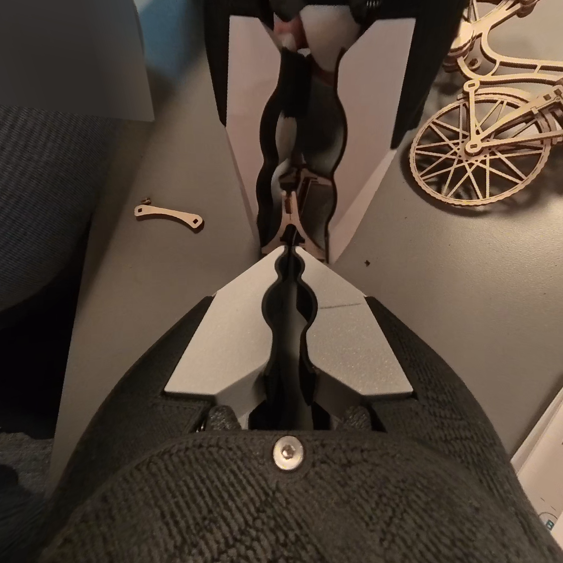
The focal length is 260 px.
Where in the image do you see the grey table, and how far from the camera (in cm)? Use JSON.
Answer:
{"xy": [451, 297], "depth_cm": 13.4}

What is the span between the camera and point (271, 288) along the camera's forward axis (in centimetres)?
10.1

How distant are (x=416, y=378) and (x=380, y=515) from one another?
3.3 cm

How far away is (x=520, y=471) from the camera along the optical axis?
10.4 cm

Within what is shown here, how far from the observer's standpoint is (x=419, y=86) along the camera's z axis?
3.61 inches

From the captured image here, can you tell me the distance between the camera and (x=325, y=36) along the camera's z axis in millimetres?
113

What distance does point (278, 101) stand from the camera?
119 mm

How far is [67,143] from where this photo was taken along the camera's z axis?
17.8 centimetres

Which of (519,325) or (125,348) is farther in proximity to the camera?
(125,348)

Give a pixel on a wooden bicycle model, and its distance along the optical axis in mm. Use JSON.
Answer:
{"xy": [485, 135], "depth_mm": 138}

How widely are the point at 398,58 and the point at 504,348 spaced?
135mm

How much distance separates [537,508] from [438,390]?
0.296ft

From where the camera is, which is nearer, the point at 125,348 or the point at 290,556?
the point at 290,556

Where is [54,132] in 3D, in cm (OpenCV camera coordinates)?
(-14.4, -9.5, 16.9)

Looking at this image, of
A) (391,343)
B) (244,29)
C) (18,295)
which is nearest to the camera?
(391,343)

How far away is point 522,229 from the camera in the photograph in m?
0.136

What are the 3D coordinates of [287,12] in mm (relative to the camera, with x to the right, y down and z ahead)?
(2, -108, 101)

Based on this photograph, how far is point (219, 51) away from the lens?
0.366 ft

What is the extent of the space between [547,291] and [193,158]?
23.7 cm
